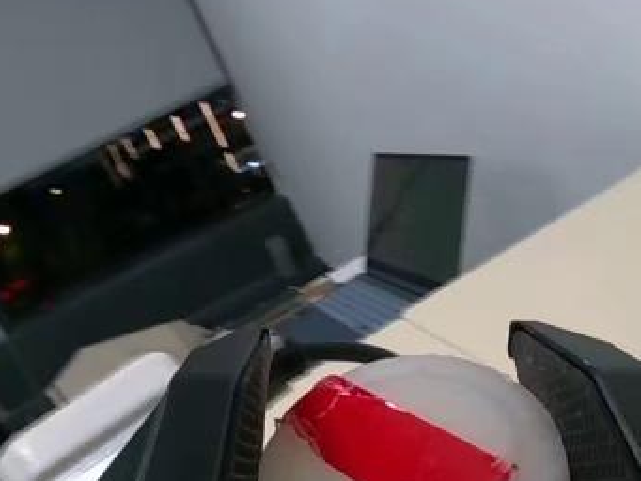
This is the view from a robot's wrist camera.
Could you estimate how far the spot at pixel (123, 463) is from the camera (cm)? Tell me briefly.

The depth of the spot at pixel (123, 463) is 6.7 centimeters.

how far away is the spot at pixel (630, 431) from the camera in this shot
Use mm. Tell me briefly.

The depth of the spot at pixel (630, 431) is 66 millimeters.

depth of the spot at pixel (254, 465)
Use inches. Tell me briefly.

Seen from the camera, the spot at pixel (254, 465) lies at a depth of 3.1 inches.

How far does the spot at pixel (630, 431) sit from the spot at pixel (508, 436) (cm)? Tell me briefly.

Straight-line distance, the spot at pixel (508, 436) to the spot at pixel (630, 431): 1.6 centimeters.

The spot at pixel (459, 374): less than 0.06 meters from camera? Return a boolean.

false

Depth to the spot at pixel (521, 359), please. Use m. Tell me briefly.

In camera coordinates, the spot at pixel (521, 359) has a depth of 0.096 meters.

